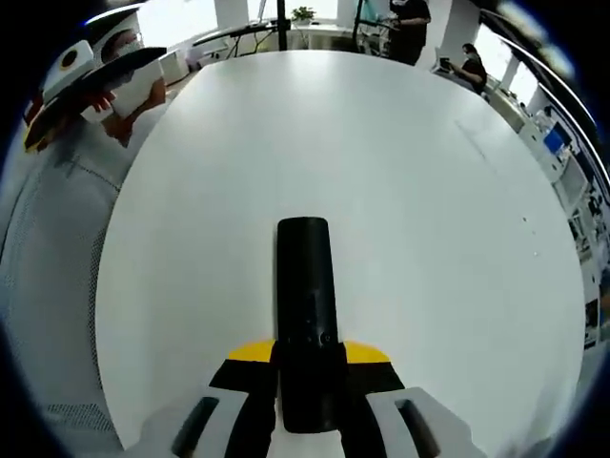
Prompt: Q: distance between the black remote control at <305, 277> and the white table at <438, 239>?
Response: roughly 13.2 cm

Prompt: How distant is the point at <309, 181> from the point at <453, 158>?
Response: roughly 21.7 cm

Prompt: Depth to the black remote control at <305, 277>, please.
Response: roughly 12.3 cm

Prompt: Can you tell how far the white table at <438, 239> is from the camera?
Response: roughly 15.9 cm

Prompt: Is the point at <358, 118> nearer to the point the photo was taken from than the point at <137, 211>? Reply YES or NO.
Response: NO

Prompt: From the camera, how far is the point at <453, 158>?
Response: roughly 20.9 cm

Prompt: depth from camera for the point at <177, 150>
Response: roughly 20.5 cm

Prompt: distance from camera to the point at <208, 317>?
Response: roughly 13.1 cm

